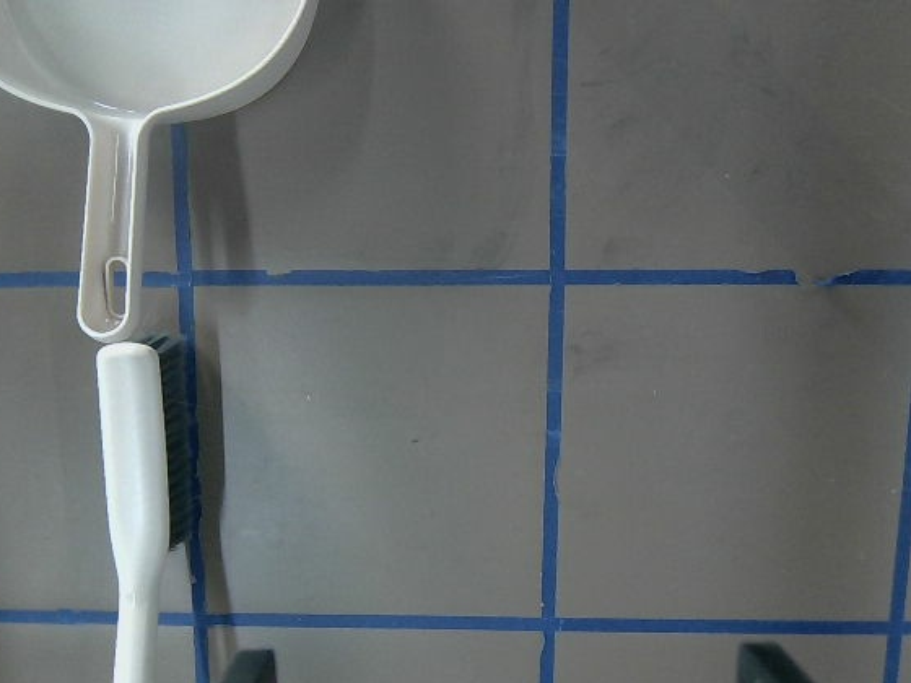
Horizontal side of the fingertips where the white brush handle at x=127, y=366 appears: left
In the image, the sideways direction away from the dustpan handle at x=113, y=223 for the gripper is right.
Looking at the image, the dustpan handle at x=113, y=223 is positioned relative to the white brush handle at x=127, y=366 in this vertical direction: up.
